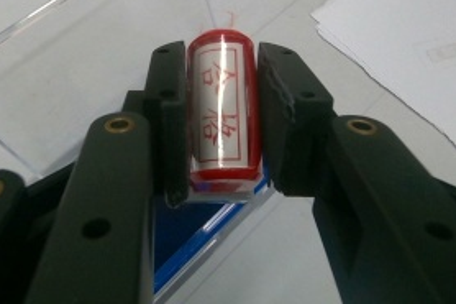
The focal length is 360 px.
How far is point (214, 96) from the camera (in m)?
0.104
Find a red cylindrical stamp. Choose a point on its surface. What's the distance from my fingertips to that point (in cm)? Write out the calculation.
Where the fingertips would meet: at (212, 91), depth ≈ 10.8 cm
Red cylindrical stamp: at (222, 71), depth ≈ 10.5 cm
Forward = object depth − fingertip depth = 10.5 − 10.8 = -0.3 cm
Right of the fingertips ≈ 0.3 cm
Down from the fingertips ≈ -0.6 cm
Total distance = √(forward² + right² + down²) = √((-0.3)² + 0.3² + (-0.6)²) = 0.7 cm
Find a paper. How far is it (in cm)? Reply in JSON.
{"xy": [448, 56], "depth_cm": 24.9}
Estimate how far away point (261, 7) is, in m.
0.269
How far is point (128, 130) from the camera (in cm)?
7.8
